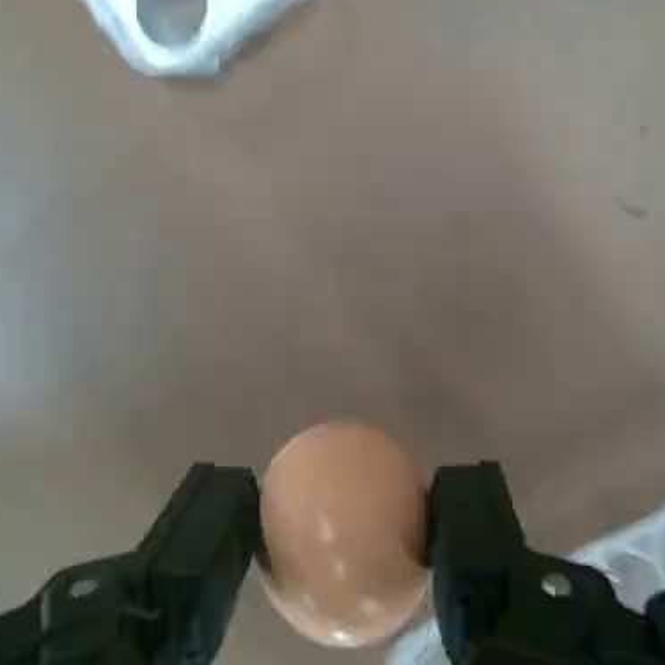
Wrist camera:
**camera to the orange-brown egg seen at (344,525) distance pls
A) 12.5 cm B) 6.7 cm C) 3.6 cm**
A

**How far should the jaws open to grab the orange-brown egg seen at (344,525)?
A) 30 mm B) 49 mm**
A

